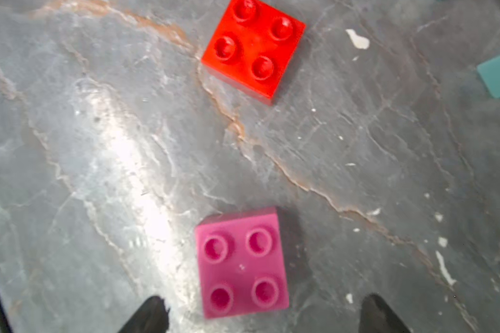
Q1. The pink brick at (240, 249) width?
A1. roughly 3.1 centimetres

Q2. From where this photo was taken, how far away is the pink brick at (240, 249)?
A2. I'd estimate 11.9 centimetres.

